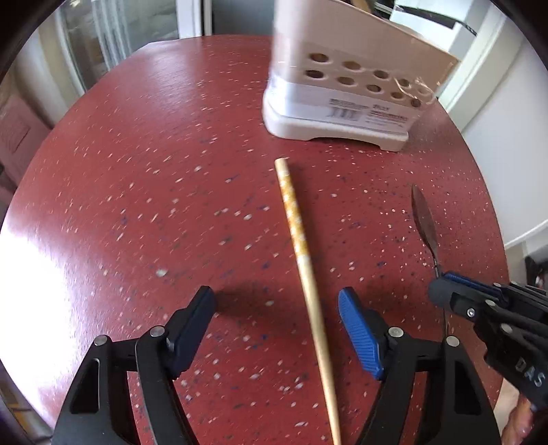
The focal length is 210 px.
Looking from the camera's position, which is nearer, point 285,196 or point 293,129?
point 285,196

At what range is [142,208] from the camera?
0.458ft

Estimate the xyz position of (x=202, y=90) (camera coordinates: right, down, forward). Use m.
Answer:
(-0.091, -0.177, 0.205)

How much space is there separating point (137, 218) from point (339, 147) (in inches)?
7.32

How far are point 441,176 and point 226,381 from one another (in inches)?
11.55

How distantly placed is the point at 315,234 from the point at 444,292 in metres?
0.099

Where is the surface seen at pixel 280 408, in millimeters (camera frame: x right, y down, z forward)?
(3, 109, 99)

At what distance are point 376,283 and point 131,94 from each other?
377 millimetres

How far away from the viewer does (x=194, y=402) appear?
9.4 centimetres

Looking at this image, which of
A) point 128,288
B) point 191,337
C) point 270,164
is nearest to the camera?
point 191,337

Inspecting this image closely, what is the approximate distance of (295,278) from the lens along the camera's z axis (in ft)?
0.435

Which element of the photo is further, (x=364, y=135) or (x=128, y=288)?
(x=364, y=135)

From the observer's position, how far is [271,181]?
15.9cm

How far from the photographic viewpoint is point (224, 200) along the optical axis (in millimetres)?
148

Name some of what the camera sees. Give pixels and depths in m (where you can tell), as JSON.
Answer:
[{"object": "white utensil holder", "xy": [346, 99], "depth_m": 0.138}, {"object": "glass door", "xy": [113, 41]}, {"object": "long wooden chopstick", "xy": [301, 246], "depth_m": 0.133}]

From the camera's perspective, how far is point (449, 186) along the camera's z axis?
0.616 ft

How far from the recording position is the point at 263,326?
0.119 meters

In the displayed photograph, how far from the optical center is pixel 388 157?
0.187m
